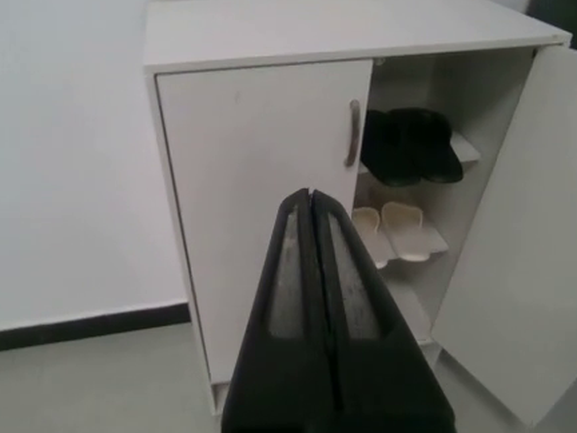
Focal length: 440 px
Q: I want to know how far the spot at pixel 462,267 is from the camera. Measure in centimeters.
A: 67.7
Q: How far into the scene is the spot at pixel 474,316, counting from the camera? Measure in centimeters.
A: 69.3
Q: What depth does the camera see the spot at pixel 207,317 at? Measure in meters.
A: 0.595
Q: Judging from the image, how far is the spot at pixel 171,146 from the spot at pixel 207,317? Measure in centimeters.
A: 26.9
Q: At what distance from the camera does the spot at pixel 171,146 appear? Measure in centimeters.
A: 42.3
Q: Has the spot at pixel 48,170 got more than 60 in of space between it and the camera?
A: no
